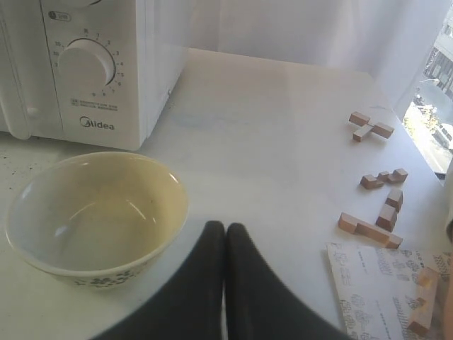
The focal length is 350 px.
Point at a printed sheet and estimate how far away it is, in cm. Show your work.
Position in the image: (382, 283)
Edge pixels: (336, 290), (434, 299)
Size in the image = √((434 − 336)² + (299 − 290)²) = 98 px
Physical size ≈ 7.6 cm
Depth = focal length × physical size / size in the image = 350 × 7.6 / 98 = 27.1 cm
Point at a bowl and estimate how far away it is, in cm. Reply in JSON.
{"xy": [95, 212], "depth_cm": 31.9}
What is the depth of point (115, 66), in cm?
32.8
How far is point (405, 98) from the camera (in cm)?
77.1
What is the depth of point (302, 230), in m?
0.342
